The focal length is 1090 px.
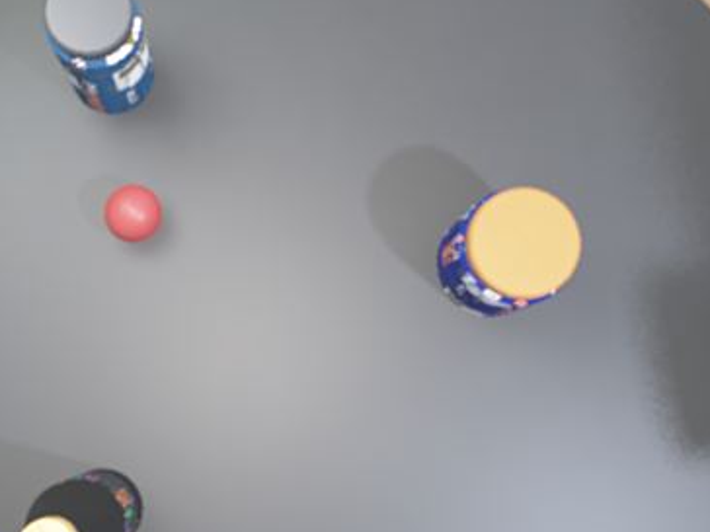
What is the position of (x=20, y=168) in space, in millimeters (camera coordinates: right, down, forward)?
(-254, -75, 810)

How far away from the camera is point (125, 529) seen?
0.670 meters

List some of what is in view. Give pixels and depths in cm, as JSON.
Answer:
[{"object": "bottle", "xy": [80, 525], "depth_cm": 59.5}, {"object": "jar", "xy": [100, 39], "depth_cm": 68.8}, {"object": "ball", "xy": [133, 213], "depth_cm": 77.2}]

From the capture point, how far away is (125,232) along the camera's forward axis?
30.61 inches

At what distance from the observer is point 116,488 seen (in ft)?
2.287

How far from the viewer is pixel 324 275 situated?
82.3cm

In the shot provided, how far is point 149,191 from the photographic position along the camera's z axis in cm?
78.6

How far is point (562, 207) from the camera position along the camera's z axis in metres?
0.734

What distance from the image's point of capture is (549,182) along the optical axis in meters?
0.850

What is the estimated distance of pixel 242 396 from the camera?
0.804 metres

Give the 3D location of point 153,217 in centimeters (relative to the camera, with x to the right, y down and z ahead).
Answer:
(-14.7, -3.6, 78.1)
